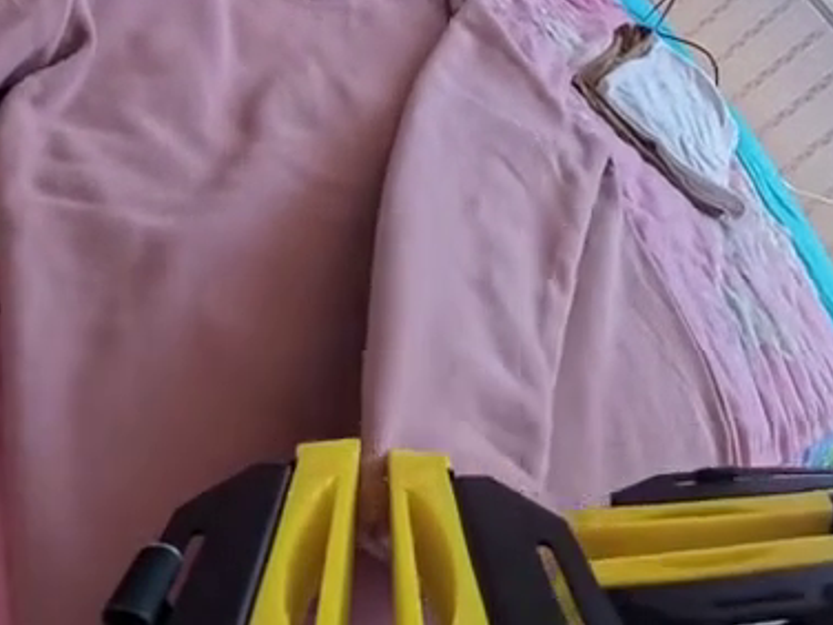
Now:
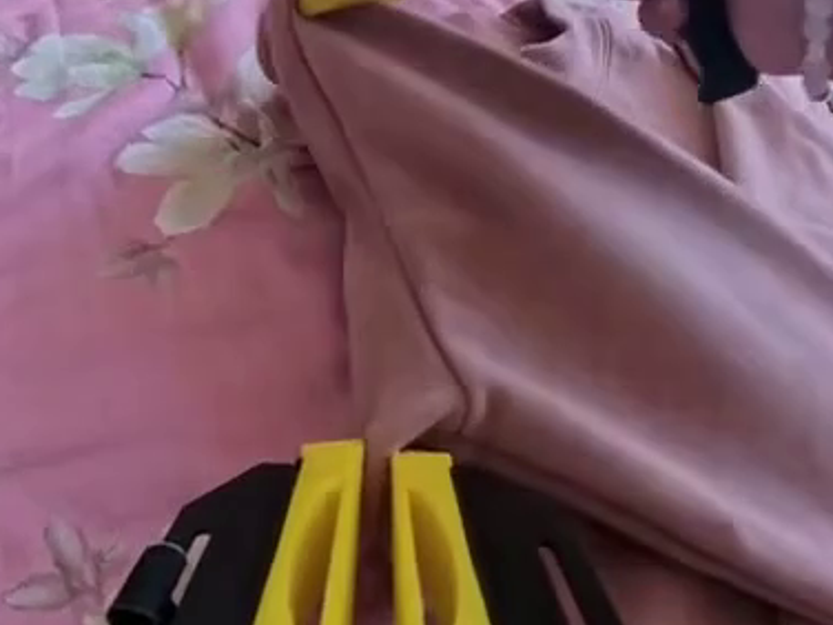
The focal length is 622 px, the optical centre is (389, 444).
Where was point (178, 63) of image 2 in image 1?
out of view
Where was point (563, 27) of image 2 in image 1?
out of view
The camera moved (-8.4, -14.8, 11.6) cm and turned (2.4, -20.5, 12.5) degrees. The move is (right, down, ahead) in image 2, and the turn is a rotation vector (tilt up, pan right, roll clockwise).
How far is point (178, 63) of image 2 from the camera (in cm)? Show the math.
In image 1: out of view, so can't triangulate
Depth ≈ 35.1 cm
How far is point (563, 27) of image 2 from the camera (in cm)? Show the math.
In image 1: out of view, so can't triangulate
Depth ≈ 36.2 cm
